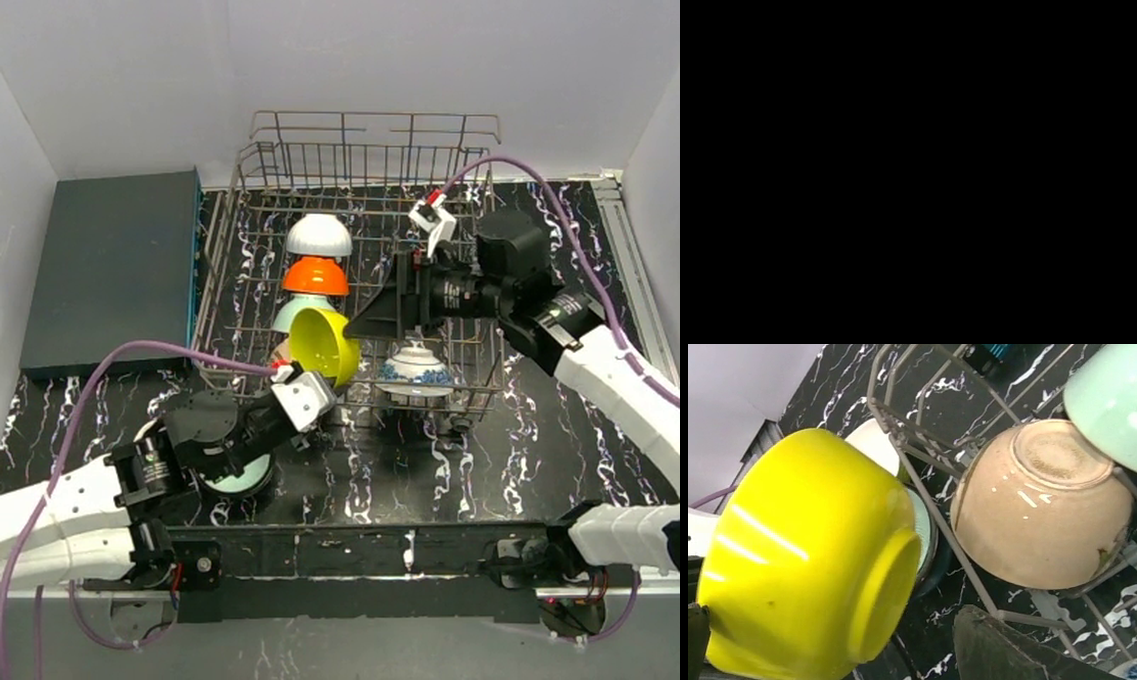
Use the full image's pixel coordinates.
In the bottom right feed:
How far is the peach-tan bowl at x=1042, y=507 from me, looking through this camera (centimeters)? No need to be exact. 25 centimeters
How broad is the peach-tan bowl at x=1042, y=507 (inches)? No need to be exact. 4 inches
